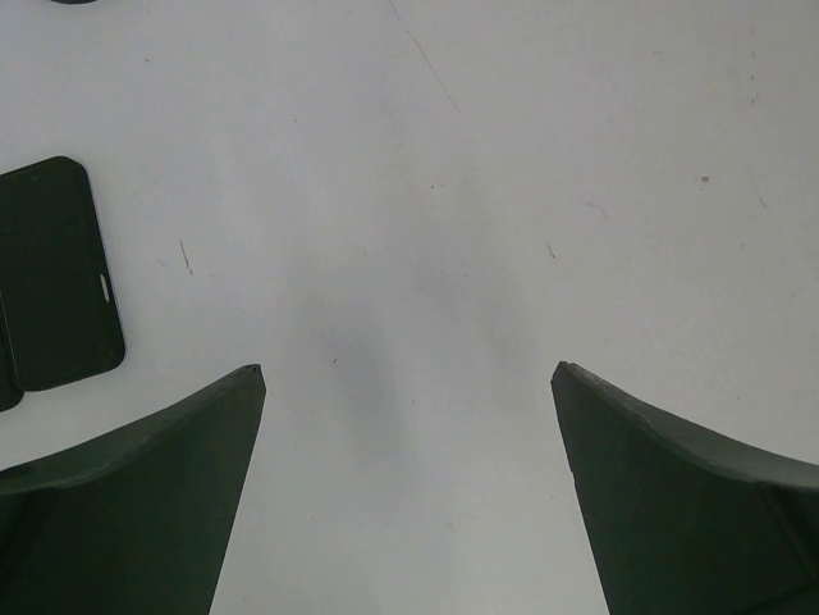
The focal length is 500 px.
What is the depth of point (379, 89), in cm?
33.2
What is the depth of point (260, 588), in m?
0.312
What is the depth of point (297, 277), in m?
0.327
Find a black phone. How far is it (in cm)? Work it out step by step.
Pixel: (58, 306)
Endpoints: (28, 167), (72, 380)
Size in the image = √((72 − 28)² + (380 − 167)²) = 217 px
True size ≈ 15.1 cm
Distance from the camera = focal length × true size ÷ size in the image = 500 × 15.1 ÷ 217 = 34.8 cm
